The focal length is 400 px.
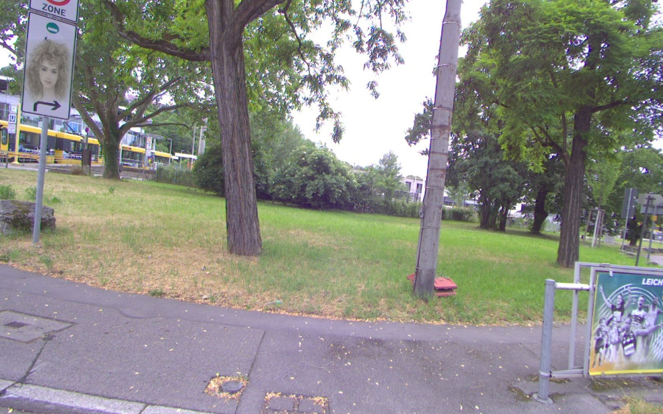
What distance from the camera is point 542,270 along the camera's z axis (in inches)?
376

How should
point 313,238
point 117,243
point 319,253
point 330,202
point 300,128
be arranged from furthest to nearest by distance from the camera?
point 300,128, point 330,202, point 313,238, point 319,253, point 117,243

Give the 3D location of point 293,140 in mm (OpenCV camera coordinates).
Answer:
(-5174, -8702, 55481)

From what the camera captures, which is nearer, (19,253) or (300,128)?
(19,253)

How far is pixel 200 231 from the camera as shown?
369 inches

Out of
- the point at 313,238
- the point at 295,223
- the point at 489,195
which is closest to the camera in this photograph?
the point at 313,238

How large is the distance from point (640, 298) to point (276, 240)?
738 centimetres

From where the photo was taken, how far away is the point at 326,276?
6.39m

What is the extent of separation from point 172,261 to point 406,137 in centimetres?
2259

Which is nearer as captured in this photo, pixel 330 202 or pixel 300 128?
pixel 330 202

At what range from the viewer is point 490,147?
2906cm

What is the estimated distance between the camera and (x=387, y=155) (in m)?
72.1

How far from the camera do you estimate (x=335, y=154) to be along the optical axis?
25.7 metres

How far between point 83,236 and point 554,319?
7809mm

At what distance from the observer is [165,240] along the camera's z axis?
7.73m

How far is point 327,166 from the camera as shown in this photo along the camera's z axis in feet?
79.6

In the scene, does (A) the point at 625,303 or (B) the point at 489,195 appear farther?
(B) the point at 489,195

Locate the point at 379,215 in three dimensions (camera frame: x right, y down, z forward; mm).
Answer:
(3307, 574, 27650)

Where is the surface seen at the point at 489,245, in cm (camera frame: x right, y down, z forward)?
(564, 130, 1414)

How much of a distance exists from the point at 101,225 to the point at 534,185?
80.7 ft

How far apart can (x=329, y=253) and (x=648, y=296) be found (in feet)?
18.9

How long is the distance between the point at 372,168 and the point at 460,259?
19440 millimetres

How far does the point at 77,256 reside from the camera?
599 cm
